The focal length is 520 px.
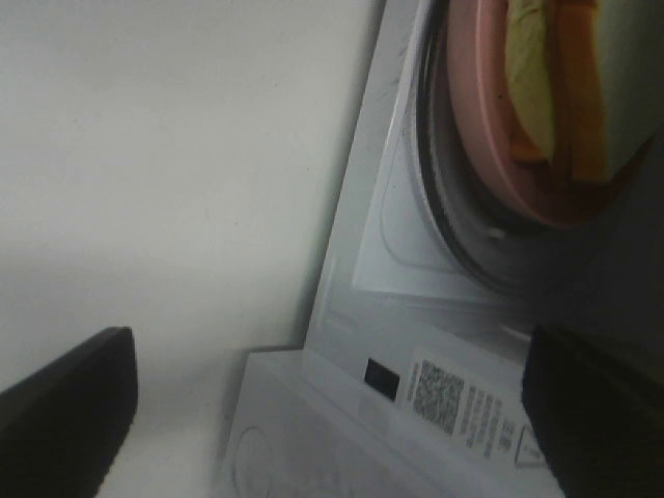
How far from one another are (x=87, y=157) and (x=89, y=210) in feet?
0.08

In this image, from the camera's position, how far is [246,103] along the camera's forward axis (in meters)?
0.27

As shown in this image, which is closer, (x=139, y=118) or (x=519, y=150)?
(x=139, y=118)

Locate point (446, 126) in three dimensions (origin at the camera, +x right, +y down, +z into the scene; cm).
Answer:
(6.2, -5.6, 28.1)

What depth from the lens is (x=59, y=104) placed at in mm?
227

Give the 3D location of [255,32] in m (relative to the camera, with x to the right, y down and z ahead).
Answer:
(-0.039, -0.101, 0.268)

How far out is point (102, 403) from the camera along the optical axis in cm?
10.2

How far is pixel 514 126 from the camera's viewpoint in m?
0.28

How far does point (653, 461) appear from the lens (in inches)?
3.11

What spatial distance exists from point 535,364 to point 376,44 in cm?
23.9

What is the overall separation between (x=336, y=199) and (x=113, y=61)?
14.2cm

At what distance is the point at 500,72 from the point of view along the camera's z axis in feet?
0.88

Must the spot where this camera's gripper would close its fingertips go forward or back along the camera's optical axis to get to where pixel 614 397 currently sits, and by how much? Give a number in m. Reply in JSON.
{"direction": "back", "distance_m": 0.032}

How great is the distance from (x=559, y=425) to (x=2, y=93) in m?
0.23

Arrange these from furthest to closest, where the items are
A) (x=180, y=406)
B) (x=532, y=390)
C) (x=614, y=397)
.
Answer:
(x=180, y=406), (x=532, y=390), (x=614, y=397)

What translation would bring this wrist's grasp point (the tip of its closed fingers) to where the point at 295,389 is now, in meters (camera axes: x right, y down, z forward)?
(-0.017, 0.043, 0.119)

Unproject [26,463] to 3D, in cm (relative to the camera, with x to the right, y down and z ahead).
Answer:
(-4.6, 3.5, 7.8)

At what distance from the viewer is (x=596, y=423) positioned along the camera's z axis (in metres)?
0.09

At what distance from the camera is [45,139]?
0.23 metres

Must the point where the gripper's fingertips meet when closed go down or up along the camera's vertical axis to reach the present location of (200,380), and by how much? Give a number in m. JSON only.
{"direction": "down", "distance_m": 0.052}

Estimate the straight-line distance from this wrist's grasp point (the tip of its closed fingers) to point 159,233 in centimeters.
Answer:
16.7

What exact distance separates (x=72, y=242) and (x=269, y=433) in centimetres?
12.8

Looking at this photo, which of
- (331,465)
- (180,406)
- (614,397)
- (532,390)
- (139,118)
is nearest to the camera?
(614,397)

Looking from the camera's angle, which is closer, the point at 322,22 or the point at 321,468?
the point at 321,468

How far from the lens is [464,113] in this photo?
0.848 feet

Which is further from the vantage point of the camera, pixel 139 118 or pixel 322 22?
pixel 322 22

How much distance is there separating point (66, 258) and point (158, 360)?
0.07 meters
